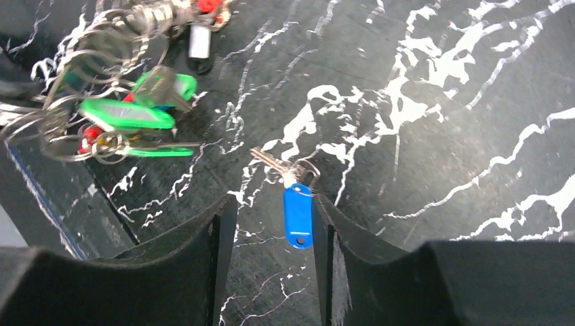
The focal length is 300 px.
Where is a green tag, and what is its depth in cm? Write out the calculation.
Pixel: (116, 115)
Opposite edges: (81, 114), (169, 114)
Apparent span = 169 - 81 = 88 px
Real span: about 4.2 cm
Depth = focal length * real span / apparent span = 300 * 4.2 / 88 = 14.3 cm
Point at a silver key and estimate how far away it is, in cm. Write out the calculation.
Pixel: (154, 94)
Opposite edges: (162, 105), (166, 66)
Apparent span = sqrt((166 - 162)^2 + (105 - 66)^2) = 39 px
Real span: about 2.1 cm
Depth = focal length * real span / apparent span = 300 * 2.1 / 39 = 16.2 cm
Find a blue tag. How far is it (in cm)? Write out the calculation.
Pixel: (298, 193)
Opposite edges: (298, 183), (298, 248)
Apparent span = 248 - 183 = 65 px
Real span: about 4.8 cm
Depth = focal length * real span / apparent span = 300 * 4.8 / 65 = 22.2 cm
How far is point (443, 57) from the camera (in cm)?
17.5
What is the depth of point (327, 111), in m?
0.199
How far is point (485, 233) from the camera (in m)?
0.179
